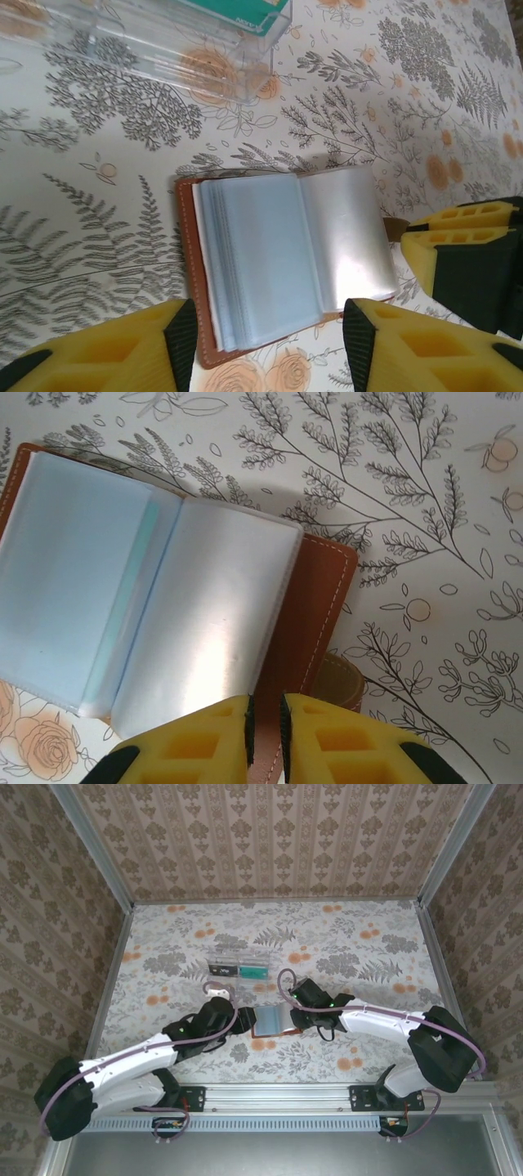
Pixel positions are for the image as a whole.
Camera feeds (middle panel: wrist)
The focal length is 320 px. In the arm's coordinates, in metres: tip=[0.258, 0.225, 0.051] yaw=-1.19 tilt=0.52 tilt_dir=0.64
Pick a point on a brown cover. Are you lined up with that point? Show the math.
Brown cover: pixel (314, 612)
Where the gripper would land: (278, 685)
Gap right in the picture ~ 0.014 m
Gap up in the picture ~ 0.028 m
Picture right, in the arm's axes = (cos(yaw), sin(yaw)) = (cos(-1.19), sin(-1.19)) = (0.372, -0.928)
Picture up, in the arm's axes = (-sin(yaw), cos(yaw)) = (0.928, 0.372)
Move = gap right * picture right + gap up * picture up = 0.014 * (0.372, -0.928) + 0.028 * (0.928, 0.372) = (0.031, -0.003) m
Target = tip + move = (0.258, 0.225) + (0.031, -0.003) = (0.289, 0.222) m
Distance to move = sqrt(0.031**2 + (-0.003)**2) = 0.031 m
Lined up (within 0.02 m)? 0.031 >= 0.02, so no
